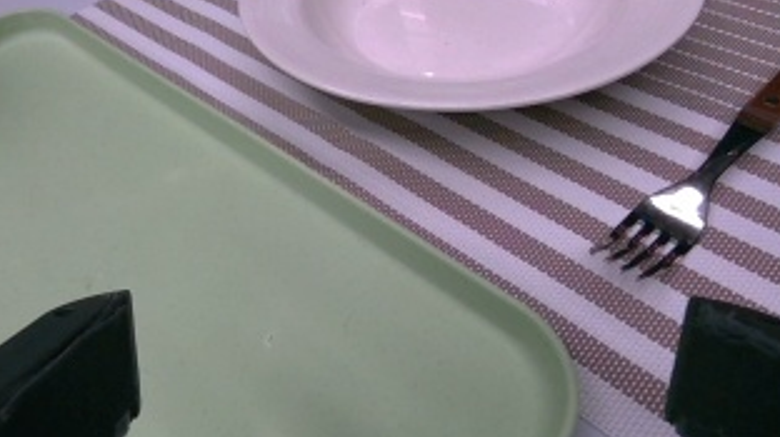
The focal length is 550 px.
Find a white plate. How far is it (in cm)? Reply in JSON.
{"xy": [441, 38], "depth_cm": 27.2}
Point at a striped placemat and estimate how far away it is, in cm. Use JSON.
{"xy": [508, 186], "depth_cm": 21.9}
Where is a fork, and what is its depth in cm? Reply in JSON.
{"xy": [666, 223], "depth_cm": 19.8}
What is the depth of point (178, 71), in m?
0.29
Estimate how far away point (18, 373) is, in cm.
6.2
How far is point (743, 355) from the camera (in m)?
0.07
